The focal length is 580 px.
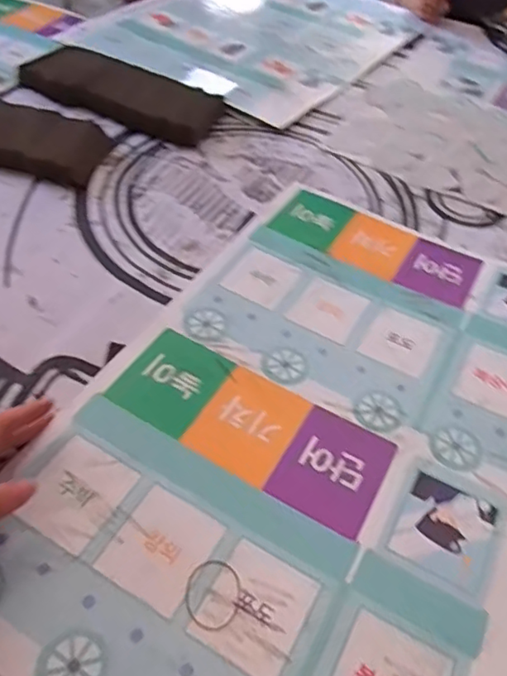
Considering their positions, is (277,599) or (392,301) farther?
(392,301)

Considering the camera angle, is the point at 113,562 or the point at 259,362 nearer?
the point at 113,562

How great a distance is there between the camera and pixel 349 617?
366 millimetres

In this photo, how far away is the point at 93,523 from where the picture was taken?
0.392 m

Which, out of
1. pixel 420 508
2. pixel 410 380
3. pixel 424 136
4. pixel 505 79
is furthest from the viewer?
pixel 505 79

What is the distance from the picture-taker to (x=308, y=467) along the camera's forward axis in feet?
1.416

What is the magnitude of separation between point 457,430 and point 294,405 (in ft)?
0.422

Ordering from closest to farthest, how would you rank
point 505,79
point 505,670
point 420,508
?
point 505,670
point 420,508
point 505,79

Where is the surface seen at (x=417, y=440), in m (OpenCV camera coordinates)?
(0.126, 0.079, 0.449)

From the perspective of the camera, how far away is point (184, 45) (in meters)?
0.857

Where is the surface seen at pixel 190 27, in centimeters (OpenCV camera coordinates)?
(-9.8, -48.5, 89.7)

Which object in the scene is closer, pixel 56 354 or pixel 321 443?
pixel 321 443

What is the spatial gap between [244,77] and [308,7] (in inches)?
12.79

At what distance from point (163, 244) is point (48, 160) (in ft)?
0.556

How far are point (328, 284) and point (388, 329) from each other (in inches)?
2.94

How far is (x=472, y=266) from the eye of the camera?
592 mm

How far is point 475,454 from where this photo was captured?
1.445ft

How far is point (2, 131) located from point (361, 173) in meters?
0.418

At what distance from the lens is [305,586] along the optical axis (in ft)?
1.237

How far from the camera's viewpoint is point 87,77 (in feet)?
2.438

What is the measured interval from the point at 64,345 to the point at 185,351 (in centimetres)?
10.4

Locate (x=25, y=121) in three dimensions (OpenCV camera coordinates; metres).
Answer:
(-0.264, -0.251, 0.672)

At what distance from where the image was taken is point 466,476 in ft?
1.406
